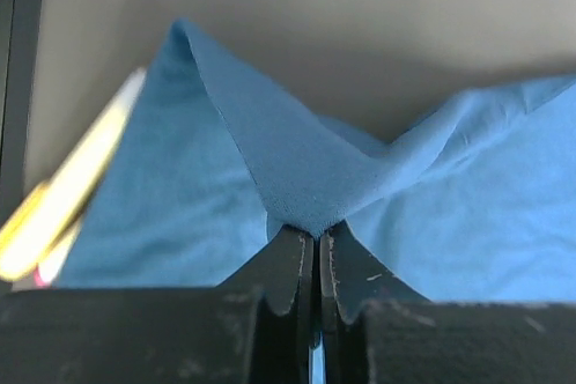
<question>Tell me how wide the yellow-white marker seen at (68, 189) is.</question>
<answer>Something like 1.7 cm.</answer>
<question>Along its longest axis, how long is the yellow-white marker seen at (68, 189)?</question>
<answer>I'd guess 10.1 cm.</answer>
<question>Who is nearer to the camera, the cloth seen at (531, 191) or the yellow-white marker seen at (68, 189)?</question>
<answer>Looks like the yellow-white marker.</answer>
